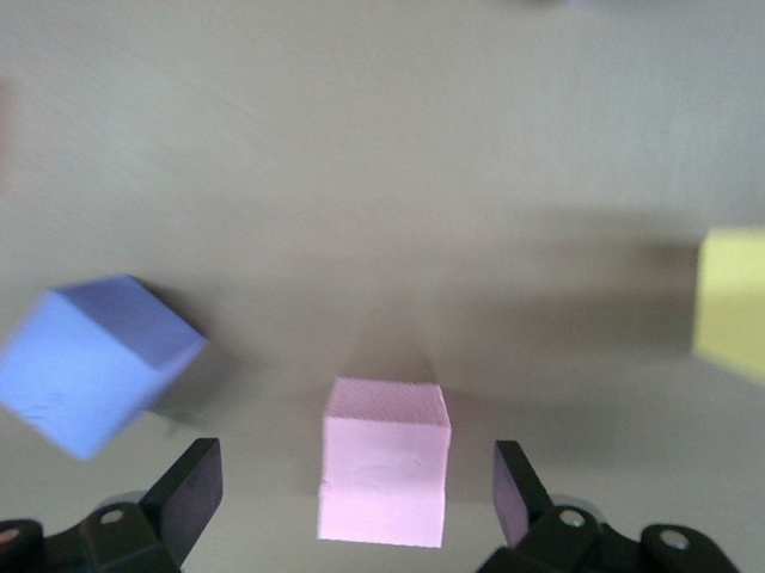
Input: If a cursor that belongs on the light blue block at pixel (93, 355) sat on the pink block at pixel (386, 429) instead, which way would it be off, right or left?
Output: right
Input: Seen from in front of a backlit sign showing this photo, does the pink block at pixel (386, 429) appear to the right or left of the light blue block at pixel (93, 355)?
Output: right
